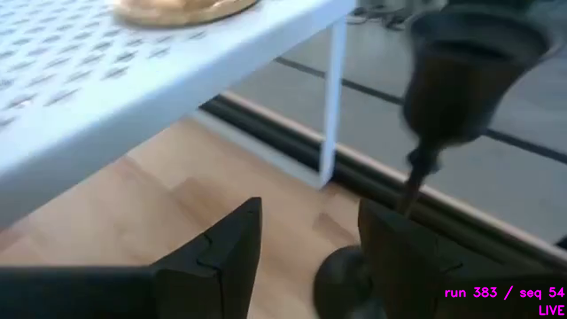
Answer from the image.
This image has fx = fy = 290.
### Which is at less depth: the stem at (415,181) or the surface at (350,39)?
stem at (415,181)

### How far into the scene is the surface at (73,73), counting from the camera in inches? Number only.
3.6

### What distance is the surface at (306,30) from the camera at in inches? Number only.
5.0

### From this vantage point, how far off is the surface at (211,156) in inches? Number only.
11.1

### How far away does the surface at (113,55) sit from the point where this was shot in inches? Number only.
3.9

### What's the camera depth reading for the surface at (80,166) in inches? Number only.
2.9

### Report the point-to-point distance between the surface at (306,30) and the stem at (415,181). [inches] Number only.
3.1

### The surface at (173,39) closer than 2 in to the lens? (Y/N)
N

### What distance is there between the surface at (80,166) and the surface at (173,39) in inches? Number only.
2.3

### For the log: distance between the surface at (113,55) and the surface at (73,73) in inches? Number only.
0.6

